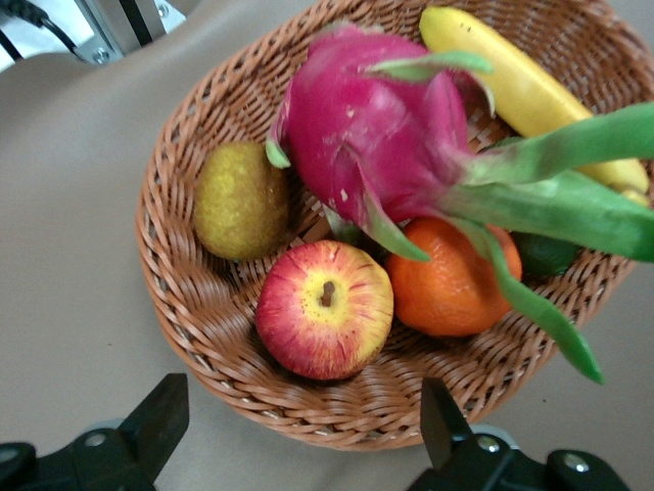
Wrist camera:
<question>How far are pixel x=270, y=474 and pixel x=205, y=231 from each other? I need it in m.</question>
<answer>~0.149 m</answer>
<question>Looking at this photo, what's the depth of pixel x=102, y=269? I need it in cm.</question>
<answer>~25.9 cm</answer>
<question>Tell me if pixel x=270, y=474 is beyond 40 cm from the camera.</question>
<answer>no</answer>
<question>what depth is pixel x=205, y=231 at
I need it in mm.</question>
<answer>~209 mm</answer>
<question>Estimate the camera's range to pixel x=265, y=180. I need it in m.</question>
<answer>~0.213 m</answer>
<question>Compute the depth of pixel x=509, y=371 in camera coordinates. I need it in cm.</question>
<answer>~20.1 cm</answer>
